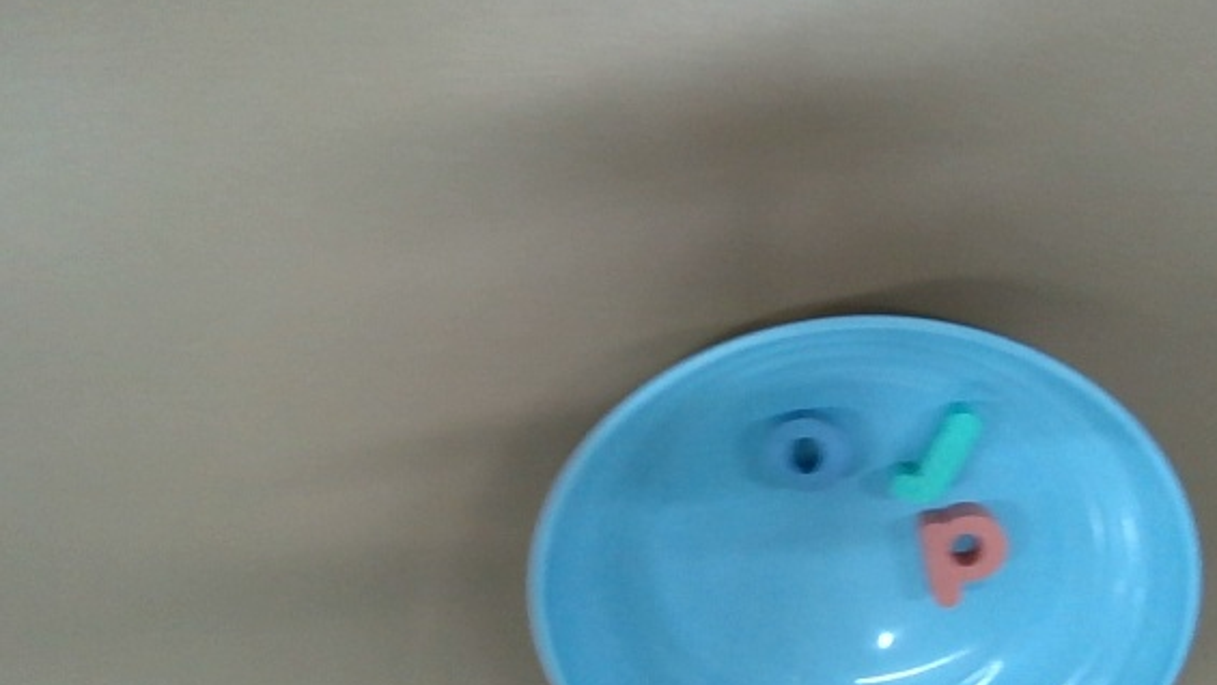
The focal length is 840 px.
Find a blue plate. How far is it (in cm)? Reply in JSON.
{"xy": [735, 602], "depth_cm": 27.1}
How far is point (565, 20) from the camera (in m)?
0.208
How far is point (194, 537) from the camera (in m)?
0.283
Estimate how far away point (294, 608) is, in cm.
29.2
